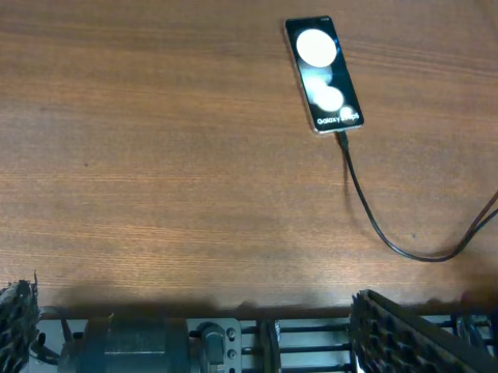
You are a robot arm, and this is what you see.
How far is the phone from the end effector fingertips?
about 0.433m

